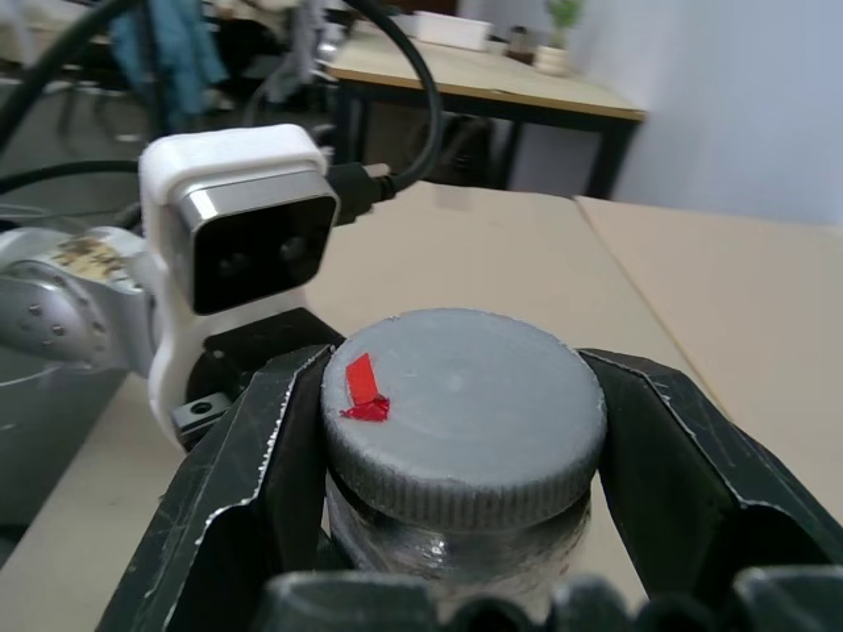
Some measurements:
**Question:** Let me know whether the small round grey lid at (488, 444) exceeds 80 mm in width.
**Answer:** Nope

